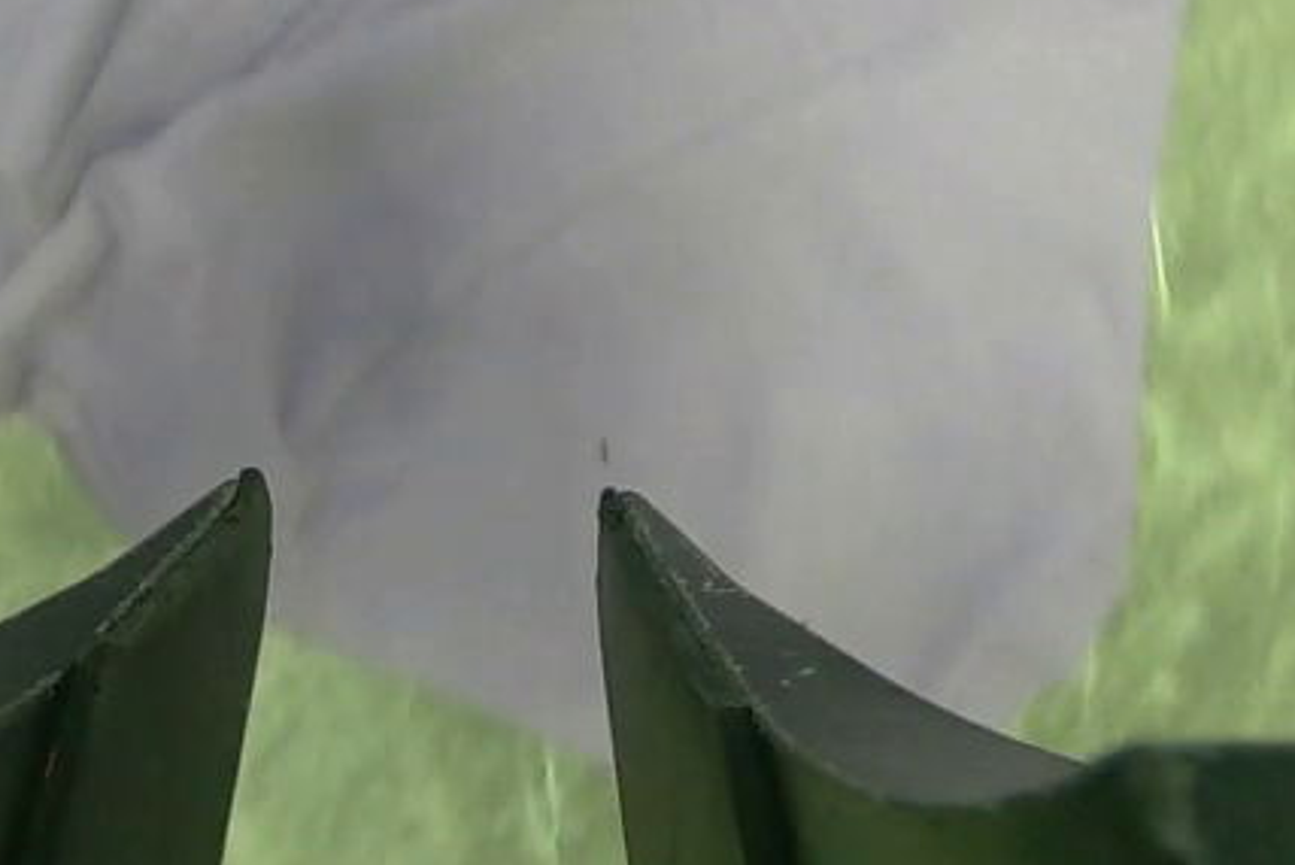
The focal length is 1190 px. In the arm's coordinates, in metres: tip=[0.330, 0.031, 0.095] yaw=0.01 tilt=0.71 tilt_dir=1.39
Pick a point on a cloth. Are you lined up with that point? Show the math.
Cloth: at (459, 83)
Where the gripper would land if lowered straight down: (382, 380)
Offset right in the picture ≈ 0.015 m
Offset up in the picture ≈ 0.057 m
Picture right, in the arm's axes = (cos(yaw), sin(yaw)) = (cos(0.01), sin(0.01)) = (1.000, 0.010)
Picture up, in the arm's axes = (-sin(yaw), cos(yaw)) = (-0.010, 1.000)
Move = offset right × picture right + offset up × picture up = 0.015 × (1.000, 0.010) + 0.057 × (-0.010, 1.000) = (0.014, 0.057) m
Goal = tip + move = (0.330, 0.031) + (0.014, 0.057) = (0.344, 0.088) m
Distance to move = √(0.014² + 0.057²) = 0.059 m
Lined up (within 0.02 m)? 0.059 ≥ 0.02, so no
